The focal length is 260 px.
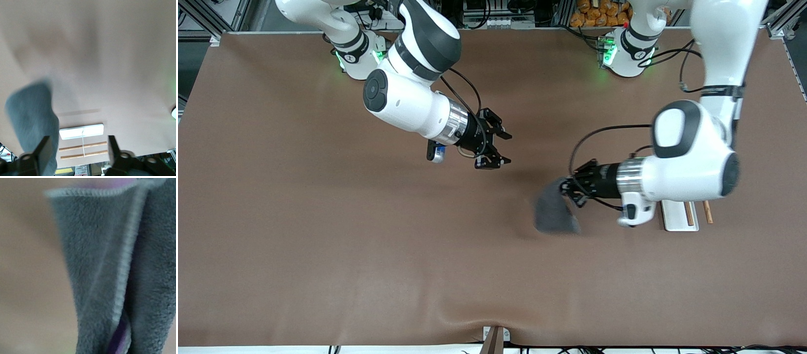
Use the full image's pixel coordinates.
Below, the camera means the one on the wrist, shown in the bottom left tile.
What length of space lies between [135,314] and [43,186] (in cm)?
27.8

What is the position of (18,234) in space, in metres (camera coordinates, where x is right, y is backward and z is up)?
(-0.110, -0.441, 0.050)

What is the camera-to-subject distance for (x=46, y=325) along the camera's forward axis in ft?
2.032

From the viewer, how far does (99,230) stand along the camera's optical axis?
18.5cm

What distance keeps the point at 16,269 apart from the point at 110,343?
0.377 m

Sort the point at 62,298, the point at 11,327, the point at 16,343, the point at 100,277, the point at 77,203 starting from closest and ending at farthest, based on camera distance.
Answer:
the point at 100,277 → the point at 77,203 → the point at 62,298 → the point at 11,327 → the point at 16,343

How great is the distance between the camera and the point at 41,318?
59.8 cm

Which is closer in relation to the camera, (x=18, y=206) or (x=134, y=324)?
(x=134, y=324)

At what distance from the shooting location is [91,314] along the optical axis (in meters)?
0.162

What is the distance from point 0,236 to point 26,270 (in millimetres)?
80

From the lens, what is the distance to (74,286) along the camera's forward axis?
19.4 centimetres

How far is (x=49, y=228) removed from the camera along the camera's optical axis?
0.432m

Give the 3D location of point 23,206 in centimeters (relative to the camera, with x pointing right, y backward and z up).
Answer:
(-9.3, -40.6, 8.8)

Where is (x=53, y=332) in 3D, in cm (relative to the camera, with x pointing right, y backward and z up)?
(-8.2, -63.8, -16.4)

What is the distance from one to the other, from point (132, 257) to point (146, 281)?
0.019 m

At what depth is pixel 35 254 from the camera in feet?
1.543

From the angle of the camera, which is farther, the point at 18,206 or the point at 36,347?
the point at 36,347

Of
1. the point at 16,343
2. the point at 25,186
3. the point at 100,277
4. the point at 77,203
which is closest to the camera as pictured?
the point at 100,277

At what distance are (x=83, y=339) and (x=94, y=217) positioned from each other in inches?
3.41

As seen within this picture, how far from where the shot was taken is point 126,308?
168 millimetres

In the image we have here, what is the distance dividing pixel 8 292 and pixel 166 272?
43.1 centimetres

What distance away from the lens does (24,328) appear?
2.049 feet

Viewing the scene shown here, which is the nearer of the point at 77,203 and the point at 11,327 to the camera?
the point at 77,203
